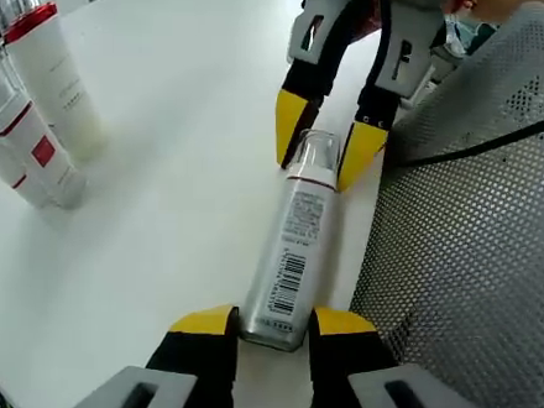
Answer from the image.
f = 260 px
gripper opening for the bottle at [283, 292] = 2.8 cm
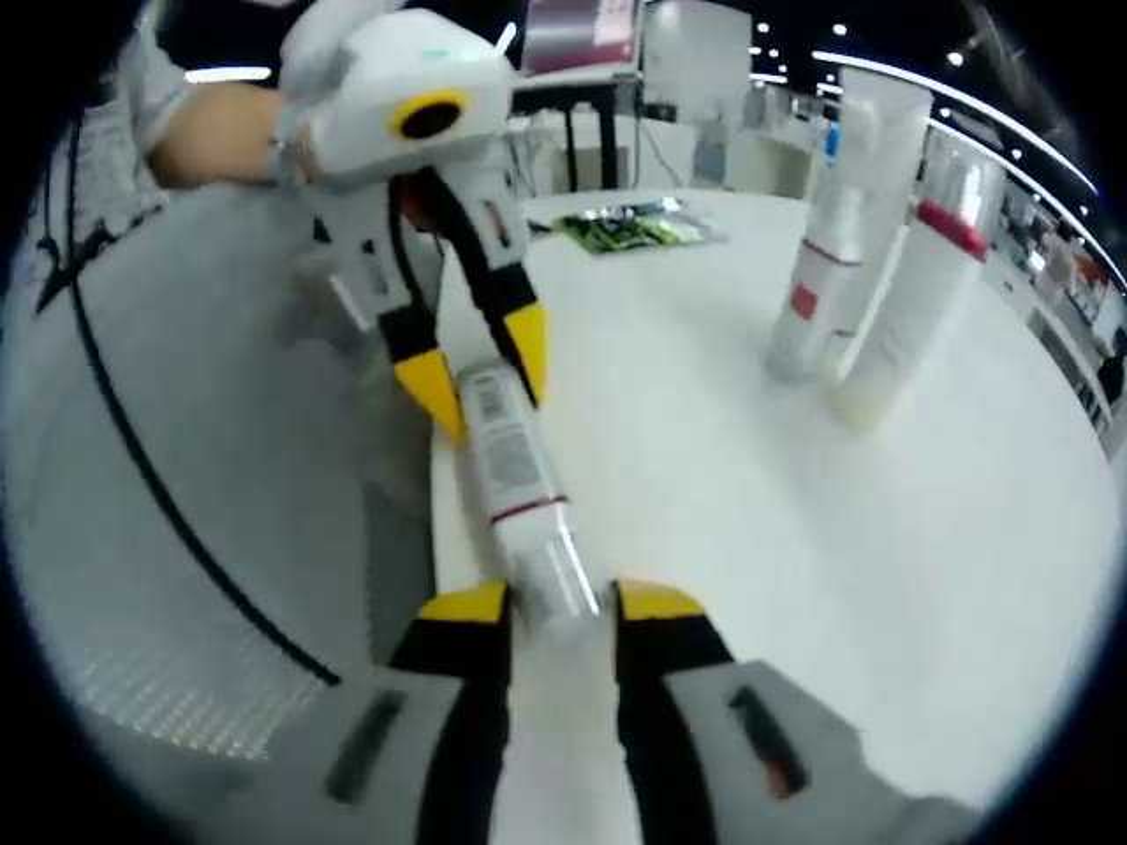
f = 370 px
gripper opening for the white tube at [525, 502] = 2.5 cm
